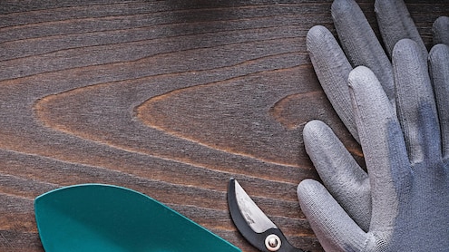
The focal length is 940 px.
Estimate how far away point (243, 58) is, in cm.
56.8
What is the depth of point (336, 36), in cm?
57.1
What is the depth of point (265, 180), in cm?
56.6
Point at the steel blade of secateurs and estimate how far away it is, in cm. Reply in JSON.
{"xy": [247, 213], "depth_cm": 55.9}
